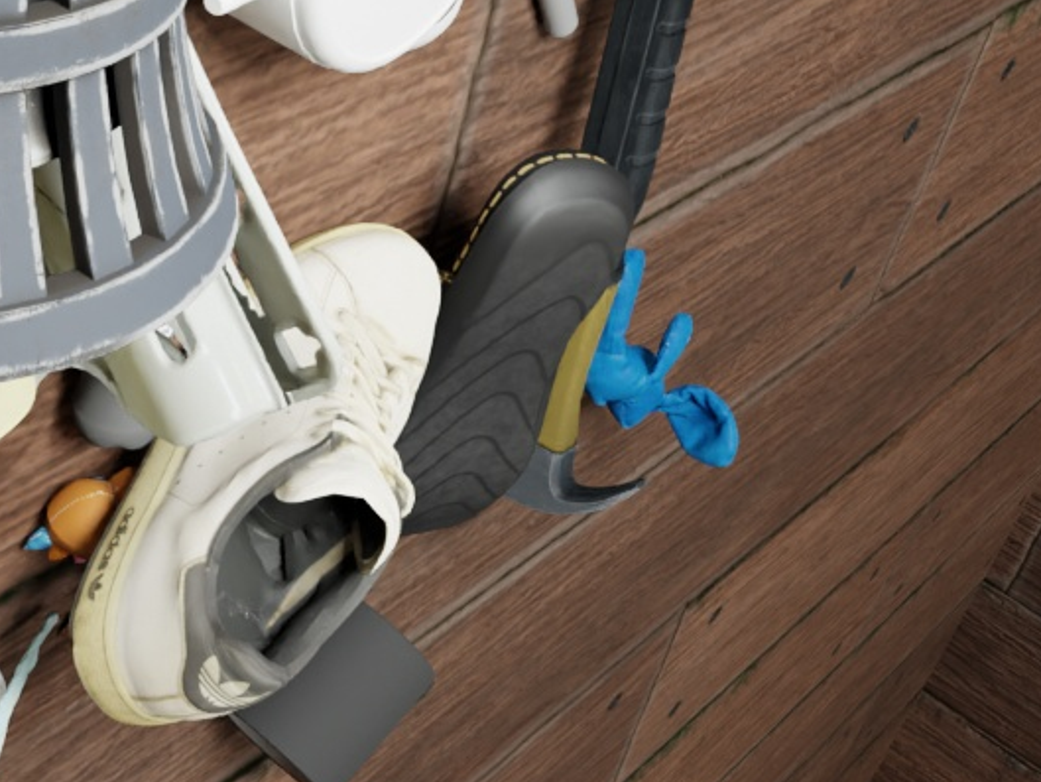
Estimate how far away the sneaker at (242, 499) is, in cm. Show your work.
Edges: (415, 241), (125, 724)
True size across the line of sight ≈ 21.8 cm
Size in pixels = √((415 - 125)² + (724 - 241)²) = 563 px
Focal length ≈ 1810 px
Distance = focal length · true size / size in pixels = 1810 · 21.8 / 563 = 70.1 cm
